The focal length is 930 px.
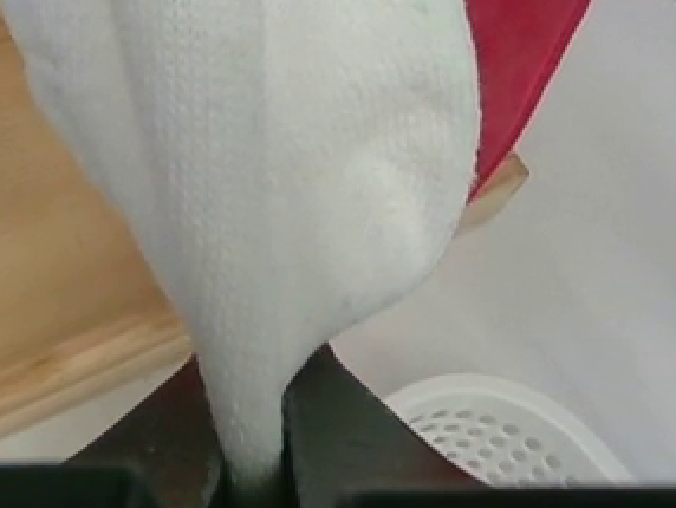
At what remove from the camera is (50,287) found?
465mm

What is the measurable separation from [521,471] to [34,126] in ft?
1.030

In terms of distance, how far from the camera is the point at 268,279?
0.295ft

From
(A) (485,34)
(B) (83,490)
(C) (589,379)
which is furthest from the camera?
(C) (589,379)

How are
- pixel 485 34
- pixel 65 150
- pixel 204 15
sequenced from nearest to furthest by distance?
pixel 204 15
pixel 485 34
pixel 65 150

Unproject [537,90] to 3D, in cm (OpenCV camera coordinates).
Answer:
(9.2, -7.6, 43.3)

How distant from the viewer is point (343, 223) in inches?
3.94

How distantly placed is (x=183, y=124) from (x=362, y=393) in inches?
1.63

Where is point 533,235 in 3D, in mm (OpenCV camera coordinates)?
(120, -12, 584)

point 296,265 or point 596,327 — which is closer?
point 296,265

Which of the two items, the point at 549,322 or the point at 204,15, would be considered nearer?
the point at 204,15

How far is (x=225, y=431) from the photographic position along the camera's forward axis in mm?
91

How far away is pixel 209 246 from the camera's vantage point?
0.279ft

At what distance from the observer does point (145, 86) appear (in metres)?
0.080

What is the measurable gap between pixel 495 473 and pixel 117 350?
19.0 cm

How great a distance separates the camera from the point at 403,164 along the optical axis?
0.103 m

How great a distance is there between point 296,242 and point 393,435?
2.2 centimetres

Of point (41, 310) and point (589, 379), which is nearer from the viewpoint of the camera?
point (41, 310)

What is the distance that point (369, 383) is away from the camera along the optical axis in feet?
1.644

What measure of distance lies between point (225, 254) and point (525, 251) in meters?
0.506

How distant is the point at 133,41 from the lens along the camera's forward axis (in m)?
0.079

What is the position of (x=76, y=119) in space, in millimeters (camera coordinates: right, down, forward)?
(-25, -13, 87)

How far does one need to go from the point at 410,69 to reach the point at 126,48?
0.106ft
